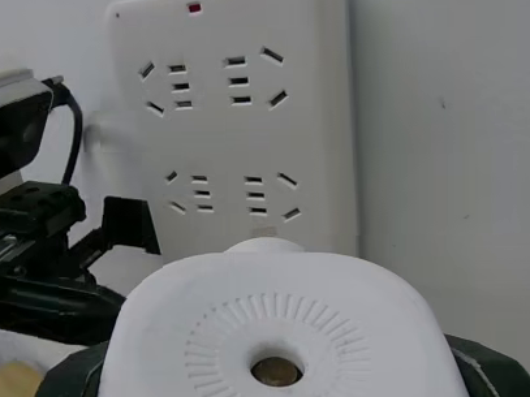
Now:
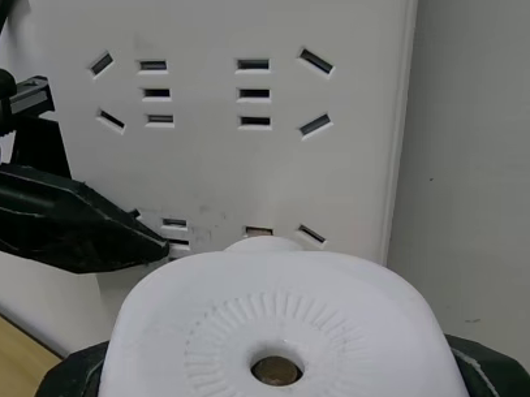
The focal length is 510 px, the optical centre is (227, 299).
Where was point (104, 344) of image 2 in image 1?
on the gripper
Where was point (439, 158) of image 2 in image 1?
[390, 238]
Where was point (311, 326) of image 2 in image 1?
moved
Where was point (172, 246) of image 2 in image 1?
hidden
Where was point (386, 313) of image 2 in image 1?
moved
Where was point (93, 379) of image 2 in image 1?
on the gripper
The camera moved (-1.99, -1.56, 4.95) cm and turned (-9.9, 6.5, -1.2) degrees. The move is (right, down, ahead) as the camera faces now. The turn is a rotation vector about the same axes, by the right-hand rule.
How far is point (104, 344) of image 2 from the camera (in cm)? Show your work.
Match in image 1: it moves with the camera, so can't triangulate
Depth ≈ 8.9 cm
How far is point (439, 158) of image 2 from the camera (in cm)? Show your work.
Match in image 1: (390, 238)
Lens distortion: small
Corrected for the turn = (390, 238) rotated by (9.9, -6.5, 1.2) degrees = (335, 152)
Shift in x = 335 - 439 = -104 px
Pixels from centre = 335 - 227 = 108 px
Depth = (focal length * move right - pixels from centre * move ahead) / shift = (510 * (-1.99) - 108 * 4.95) / (-104) = (-1014.9 - 534.6) / (-104) = -1549.5 / (-104) = 14.9 cm
